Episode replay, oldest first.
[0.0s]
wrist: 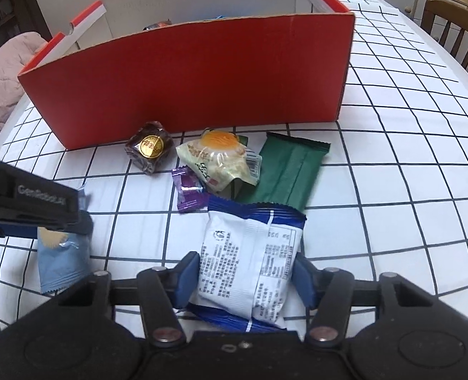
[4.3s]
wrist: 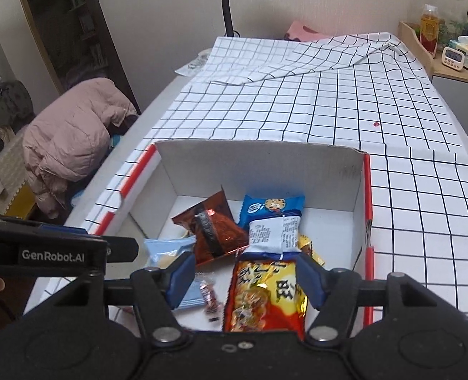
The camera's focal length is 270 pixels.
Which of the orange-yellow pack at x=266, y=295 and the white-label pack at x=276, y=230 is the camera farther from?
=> The white-label pack.
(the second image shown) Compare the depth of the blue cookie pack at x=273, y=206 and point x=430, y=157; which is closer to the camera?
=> The blue cookie pack at x=273, y=206.
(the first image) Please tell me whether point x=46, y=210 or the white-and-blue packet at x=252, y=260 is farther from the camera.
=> The white-and-blue packet at x=252, y=260.
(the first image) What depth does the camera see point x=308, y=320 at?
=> Approximately 137 millimeters.
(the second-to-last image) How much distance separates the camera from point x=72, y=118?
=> Approximately 210 millimeters.
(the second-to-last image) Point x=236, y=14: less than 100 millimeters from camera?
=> No.
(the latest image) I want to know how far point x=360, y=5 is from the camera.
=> Approximately 719 millimeters.
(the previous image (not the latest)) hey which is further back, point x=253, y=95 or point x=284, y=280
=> Point x=253, y=95.
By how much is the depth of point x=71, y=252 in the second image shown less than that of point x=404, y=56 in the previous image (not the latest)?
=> 184 millimeters.
